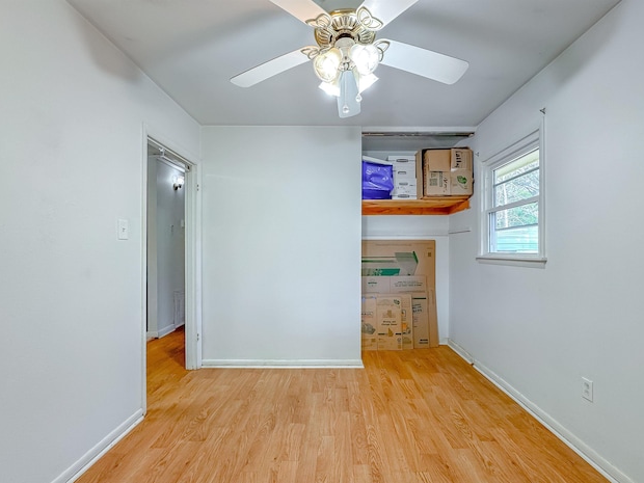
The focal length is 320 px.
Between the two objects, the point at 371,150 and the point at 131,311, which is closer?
the point at 131,311

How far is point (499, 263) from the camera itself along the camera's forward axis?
8.62 ft

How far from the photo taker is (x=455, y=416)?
2159 millimetres

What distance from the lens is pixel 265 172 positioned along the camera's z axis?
10.1 ft

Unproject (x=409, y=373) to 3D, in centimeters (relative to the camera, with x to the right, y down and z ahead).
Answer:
(81, 121, 289)

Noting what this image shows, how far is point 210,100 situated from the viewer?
255cm

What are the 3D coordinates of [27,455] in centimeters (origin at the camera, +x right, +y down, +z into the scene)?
(-125, 91, 134)

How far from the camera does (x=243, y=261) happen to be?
308 centimetres

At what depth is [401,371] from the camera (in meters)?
2.94

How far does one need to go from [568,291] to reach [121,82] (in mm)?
2983

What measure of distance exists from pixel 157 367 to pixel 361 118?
3073 millimetres

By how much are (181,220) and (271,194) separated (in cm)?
229

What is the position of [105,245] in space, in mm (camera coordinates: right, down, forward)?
(-1240, 24, 1808)

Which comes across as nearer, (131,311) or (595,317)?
(595,317)

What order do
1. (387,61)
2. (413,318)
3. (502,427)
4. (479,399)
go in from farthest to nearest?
(413,318), (479,399), (502,427), (387,61)

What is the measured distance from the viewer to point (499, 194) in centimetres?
283

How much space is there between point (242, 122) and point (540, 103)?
7.87 ft

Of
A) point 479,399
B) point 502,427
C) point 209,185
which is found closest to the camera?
point 502,427

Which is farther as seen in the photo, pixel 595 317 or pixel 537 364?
pixel 537 364

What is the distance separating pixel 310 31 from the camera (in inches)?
66.8

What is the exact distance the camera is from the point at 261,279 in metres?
3.07

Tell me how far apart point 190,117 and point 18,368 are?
7.45 ft

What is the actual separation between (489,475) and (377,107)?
2569 mm
